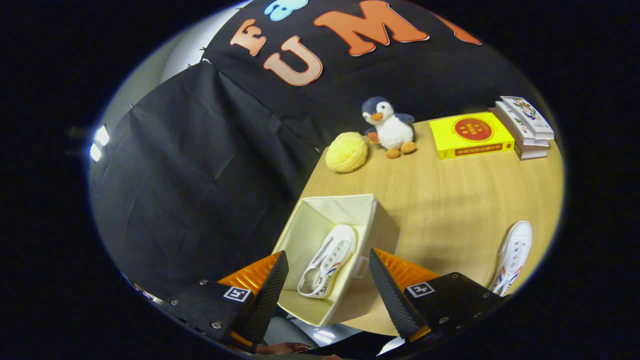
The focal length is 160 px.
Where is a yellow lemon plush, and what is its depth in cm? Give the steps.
Position in the image: (347, 150)
Edge pixels: (327, 152), (367, 152)
Apparent size = 367 − 327 = 40 px
True size ≈ 13.6 cm
Depth = focal length × true size / apparent size = 160 × 13.6 / 40 = 54.4 cm
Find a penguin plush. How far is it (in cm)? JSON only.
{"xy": [392, 123], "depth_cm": 42.0}
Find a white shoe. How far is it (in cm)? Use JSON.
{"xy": [336, 250], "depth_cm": 35.0}
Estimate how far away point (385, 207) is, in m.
0.397
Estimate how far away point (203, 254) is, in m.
0.667
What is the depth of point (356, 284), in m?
0.188
